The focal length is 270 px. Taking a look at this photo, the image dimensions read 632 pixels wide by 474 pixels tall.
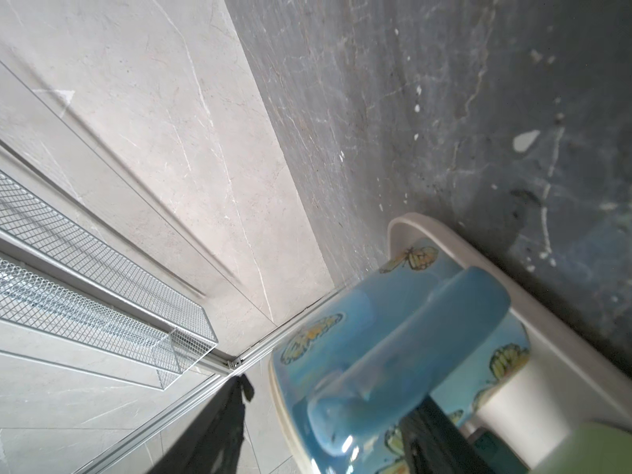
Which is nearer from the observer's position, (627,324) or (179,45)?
(627,324)

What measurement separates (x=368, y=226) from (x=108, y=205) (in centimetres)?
38.3

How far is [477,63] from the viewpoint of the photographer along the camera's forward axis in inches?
3.23

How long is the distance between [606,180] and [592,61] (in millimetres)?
28

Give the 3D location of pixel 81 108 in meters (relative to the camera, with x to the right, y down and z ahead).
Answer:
(-0.274, -0.142, 0.318)

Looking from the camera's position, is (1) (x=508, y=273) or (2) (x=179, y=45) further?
(2) (x=179, y=45)

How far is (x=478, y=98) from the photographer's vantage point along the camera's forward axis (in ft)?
0.288

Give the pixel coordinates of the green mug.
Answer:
[616,451]

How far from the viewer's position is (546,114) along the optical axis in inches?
2.85

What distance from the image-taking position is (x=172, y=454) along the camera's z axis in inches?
2.38

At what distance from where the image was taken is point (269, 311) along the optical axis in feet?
2.614

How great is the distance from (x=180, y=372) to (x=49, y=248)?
0.965ft

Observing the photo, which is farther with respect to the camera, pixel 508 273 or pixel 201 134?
pixel 201 134

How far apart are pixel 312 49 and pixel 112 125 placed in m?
0.306

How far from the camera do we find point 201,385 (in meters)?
0.844

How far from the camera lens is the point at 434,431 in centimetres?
6.8

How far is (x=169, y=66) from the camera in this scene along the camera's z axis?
332 mm

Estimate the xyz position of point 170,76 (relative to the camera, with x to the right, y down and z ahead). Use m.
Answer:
(-0.182, -0.189, 0.339)
